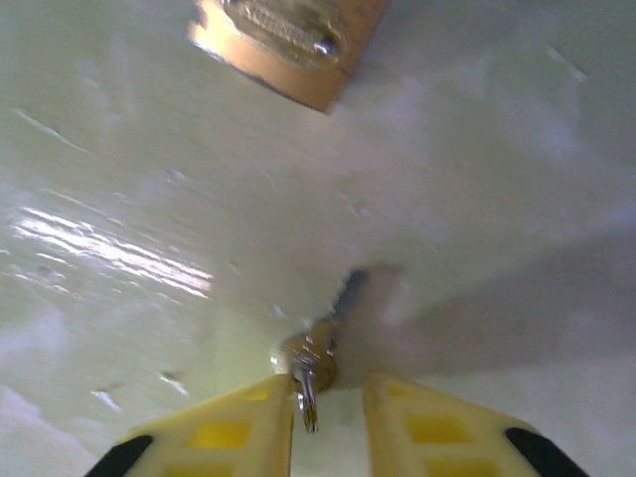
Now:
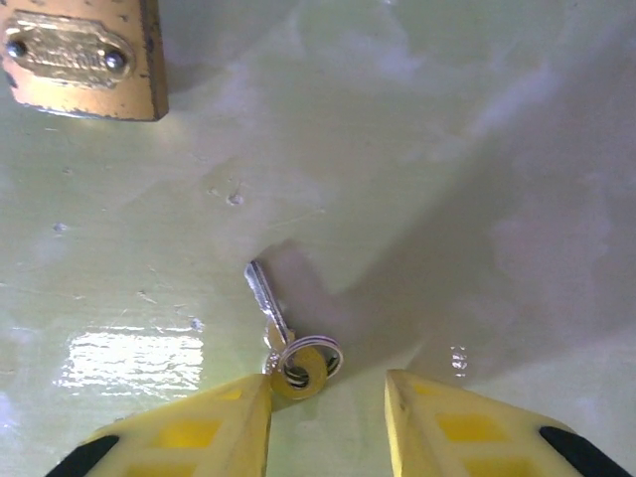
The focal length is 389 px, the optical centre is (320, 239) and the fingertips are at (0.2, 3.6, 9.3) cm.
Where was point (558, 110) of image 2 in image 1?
out of view
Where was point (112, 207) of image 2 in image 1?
[236, 172]
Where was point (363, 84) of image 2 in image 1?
[521, 147]
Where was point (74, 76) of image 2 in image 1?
[276, 44]
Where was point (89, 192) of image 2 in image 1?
[217, 149]
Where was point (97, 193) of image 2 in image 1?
[225, 153]
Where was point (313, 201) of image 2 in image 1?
[430, 237]
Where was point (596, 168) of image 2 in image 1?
out of view
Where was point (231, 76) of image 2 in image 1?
[404, 89]
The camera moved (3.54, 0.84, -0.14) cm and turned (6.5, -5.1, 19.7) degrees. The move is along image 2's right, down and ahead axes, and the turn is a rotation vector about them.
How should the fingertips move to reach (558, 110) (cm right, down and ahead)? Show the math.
Same point in image 1: out of view, so can't triangulate
Depth by eye: about 8.8 cm
Right of the camera = (x - centre x) * depth / focal length = (558 - 320) * 8.8 / 389 = 5.4 cm
Down from the camera = (y - centre y) * depth / focal length = (110 - 239) * 8.8 / 389 = -2.9 cm
From the fingertips = (right, down, depth) - fingertips = (5.4, -2.9, 8.8) - (0.2, 3.6, 9.3) = (5.2, -6.5, -0.5) cm
Between the fingers? no
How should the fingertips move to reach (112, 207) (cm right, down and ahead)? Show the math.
Same point in image 1: (236, 172)
Lens distortion: small
With the camera's turn undone = (236, 172) rotated by (-6.5, 5.1, -19.7) degrees = (262, 242)
Disparity in x = 262 - 112 = 150 px
Pixels from centre = 262 - 320 = -58 px
Depth = (focal length * move right - pixels from centre * move ahead) / disparity = (389 * 3.54 - (-58) * (-0.14)) / 150 = (1377.06 - 8.12) / 150 = 1368.94 / 150 = 9.1 cm
Right of the camera = (x - centre x) * depth / focal length = (112 - 320) * 9.1 / 389 = -4.9 cm
Down from the camera = (y - centre y) * depth / focal length = (207 - 239) * 9.1 / 389 = -0.7 cm
From the fingertips = (right, down, depth) - fingertips = (-4.9, -0.7, 9.1) - (0.2, 3.6, 9.3) = (-5.1, -4.3, -0.2) cm
Between the fingers? no
